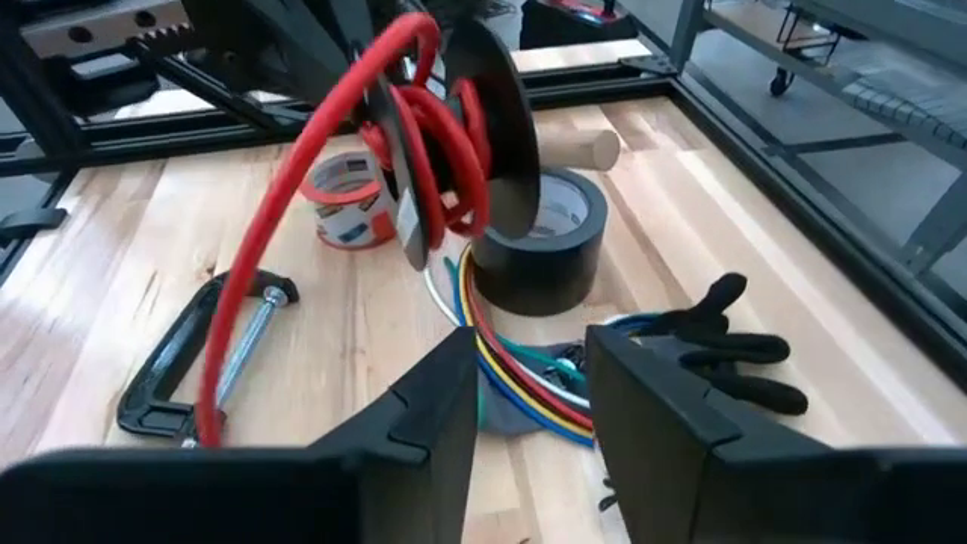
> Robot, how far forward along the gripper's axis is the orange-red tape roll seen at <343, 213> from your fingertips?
Approximately 32.2 cm.
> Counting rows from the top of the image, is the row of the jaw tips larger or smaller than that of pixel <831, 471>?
The row number is smaller for the jaw tips.
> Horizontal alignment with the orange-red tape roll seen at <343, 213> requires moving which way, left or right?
The answer is left.
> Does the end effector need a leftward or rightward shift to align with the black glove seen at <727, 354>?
It's right for the black glove seen at <727, 354>.
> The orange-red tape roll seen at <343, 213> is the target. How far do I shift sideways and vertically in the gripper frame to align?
Go 13.2 cm to the left and 5.0 cm down.
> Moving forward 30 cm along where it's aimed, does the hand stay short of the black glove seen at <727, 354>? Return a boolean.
False
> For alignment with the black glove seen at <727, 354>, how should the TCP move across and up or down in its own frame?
In the gripper frame, pointing the fingers straight at the black glove seen at <727, 354> calls for a shift of 15.7 cm to the right and 11.6 cm down.
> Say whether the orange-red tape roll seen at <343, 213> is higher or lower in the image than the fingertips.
The orange-red tape roll seen at <343, 213> is higher in the image.
